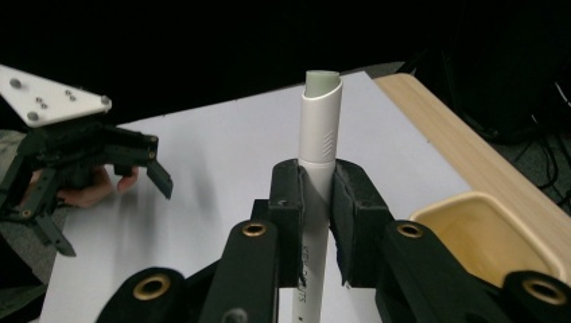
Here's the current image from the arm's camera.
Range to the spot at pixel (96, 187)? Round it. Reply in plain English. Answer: Along the camera's viewing axis, the spot at pixel (96, 187) is 13 inches out.
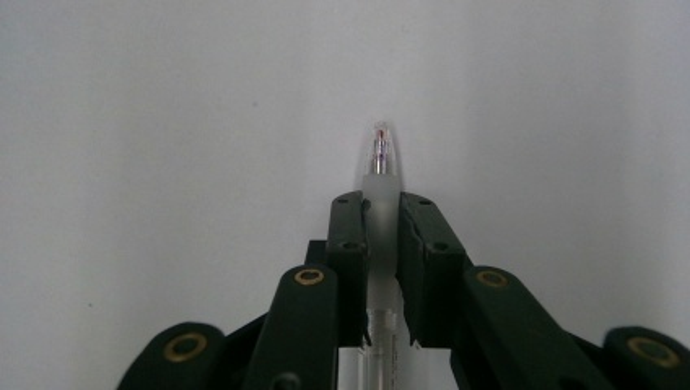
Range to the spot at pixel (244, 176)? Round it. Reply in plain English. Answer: Along the camera's viewing axis, the spot at pixel (244, 176) is 4 inches out.
